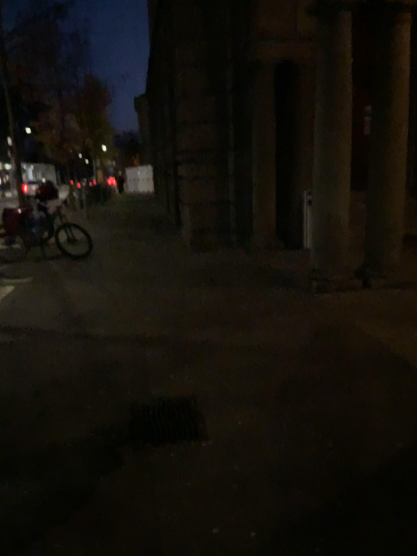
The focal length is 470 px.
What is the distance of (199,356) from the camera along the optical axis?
3850 millimetres

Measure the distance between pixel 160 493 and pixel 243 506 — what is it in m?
0.40

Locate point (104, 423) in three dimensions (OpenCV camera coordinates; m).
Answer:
(-0.64, 0.94, 2.89)

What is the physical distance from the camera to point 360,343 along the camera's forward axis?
3877 millimetres

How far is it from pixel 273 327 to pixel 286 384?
1.13 meters

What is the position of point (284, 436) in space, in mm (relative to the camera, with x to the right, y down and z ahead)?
(438, 938, 2654)

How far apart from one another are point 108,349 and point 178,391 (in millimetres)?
962

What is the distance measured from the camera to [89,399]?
125 inches

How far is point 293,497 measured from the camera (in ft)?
7.05

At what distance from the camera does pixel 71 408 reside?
3057 mm

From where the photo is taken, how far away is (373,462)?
92.9 inches

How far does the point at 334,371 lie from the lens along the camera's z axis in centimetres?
341

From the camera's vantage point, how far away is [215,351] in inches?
154

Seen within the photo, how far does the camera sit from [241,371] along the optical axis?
354 cm

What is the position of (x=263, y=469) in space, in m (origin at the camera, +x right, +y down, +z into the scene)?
(0.28, 1.01, 2.37)
